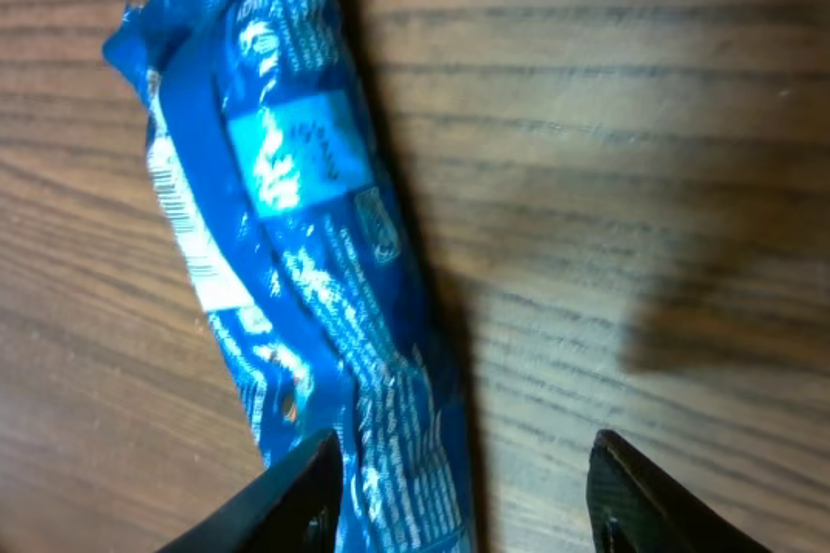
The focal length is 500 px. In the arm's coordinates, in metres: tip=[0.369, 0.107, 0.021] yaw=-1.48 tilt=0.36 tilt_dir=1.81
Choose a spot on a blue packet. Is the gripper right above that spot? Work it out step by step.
Blue packet: at (272, 183)
Going straight down, the gripper lands at: (504, 368)
Error right in the picture ≈ -0.040 m
Error up in the picture ≈ 0.047 m
Picture right, in the arm's axes = (cos(yaw), sin(yaw)) = (cos(-1.48), sin(-1.48)) = (0.091, -0.996)
Picture up, in the arm's axes = (-sin(yaw), cos(yaw)) = (0.996, 0.091)
Move = error right × picture right + error up × picture up = -0.040 × (0.091, -0.996) + 0.047 × (0.996, 0.091) = (0.043, 0.044) m
New position = tip + move = (0.369, 0.107) + (0.043, 0.044) = (0.412, 0.151) m
Distance to move = √(0.043² + 0.044²) = 0.062 m
Lined up (within 0.02 m)? 0.062 ≥ 0.02, so no
